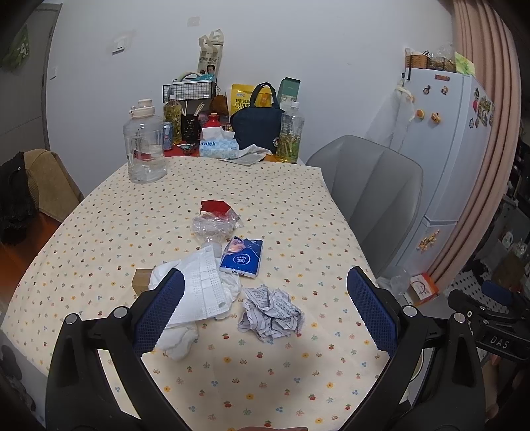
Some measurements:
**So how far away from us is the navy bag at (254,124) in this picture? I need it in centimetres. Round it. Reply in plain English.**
The range from the camera to the navy bag at (254,124) is 74 centimetres.

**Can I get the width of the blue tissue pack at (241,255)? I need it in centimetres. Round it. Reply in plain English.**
Side to side, the width of the blue tissue pack at (241,255) is about 6 centimetres.

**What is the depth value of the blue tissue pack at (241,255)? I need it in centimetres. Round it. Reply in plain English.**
From the viewpoint of this photo, the blue tissue pack at (241,255) is 29 centimetres away.

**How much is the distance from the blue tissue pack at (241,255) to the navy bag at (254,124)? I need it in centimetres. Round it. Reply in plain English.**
Straight-line distance, the blue tissue pack at (241,255) to the navy bag at (254,124): 60 centimetres.

